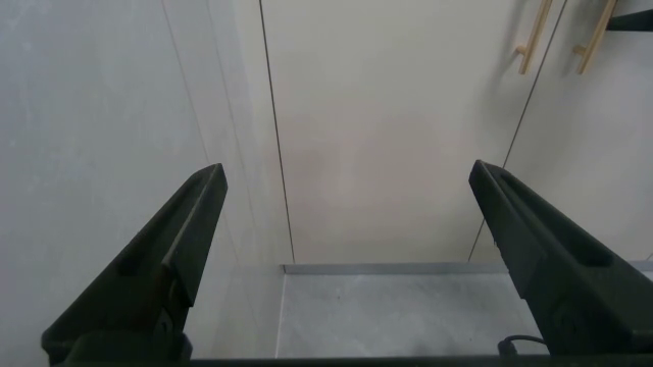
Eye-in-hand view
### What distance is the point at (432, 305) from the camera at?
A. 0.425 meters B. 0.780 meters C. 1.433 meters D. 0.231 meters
B

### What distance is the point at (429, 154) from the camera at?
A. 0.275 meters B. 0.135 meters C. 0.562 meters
C

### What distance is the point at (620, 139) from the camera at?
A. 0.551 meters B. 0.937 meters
A

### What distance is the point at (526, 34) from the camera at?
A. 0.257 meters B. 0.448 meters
B

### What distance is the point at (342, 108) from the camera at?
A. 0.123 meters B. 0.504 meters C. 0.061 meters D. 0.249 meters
B

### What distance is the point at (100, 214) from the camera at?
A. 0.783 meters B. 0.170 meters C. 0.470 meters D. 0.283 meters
B

